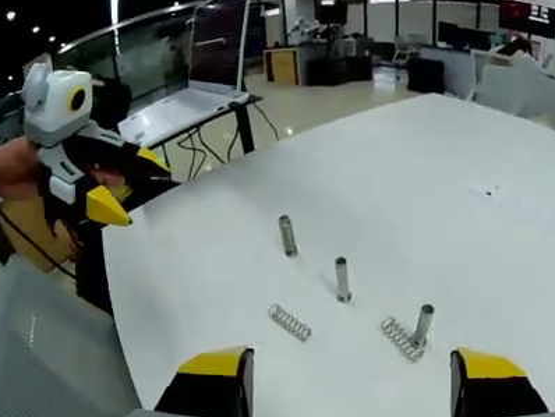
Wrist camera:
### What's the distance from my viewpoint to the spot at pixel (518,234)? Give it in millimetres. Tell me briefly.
317 mm, roughly.

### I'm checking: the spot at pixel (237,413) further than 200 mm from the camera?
No.

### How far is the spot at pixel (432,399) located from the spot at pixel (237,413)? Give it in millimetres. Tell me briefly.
211 mm or so.

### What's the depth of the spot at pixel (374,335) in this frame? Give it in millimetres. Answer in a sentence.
The depth is 261 mm.

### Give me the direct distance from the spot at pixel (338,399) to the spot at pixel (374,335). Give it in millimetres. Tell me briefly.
Best guess: 77 mm.

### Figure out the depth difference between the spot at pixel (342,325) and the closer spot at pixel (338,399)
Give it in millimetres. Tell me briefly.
Just about 65 mm.

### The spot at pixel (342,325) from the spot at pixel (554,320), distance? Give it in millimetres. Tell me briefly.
Around 245 mm, point to point.

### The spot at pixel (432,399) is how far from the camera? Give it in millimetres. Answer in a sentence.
I'd estimate 189 mm.

